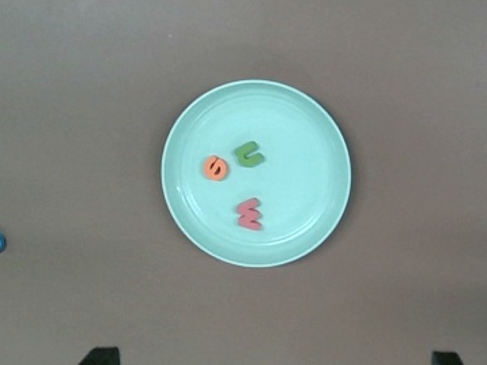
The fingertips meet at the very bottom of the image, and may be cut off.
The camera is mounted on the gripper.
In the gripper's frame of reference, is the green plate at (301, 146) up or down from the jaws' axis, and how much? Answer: You'd move 3.9 cm up.
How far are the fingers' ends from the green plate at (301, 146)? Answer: I estimate 41.1 cm.
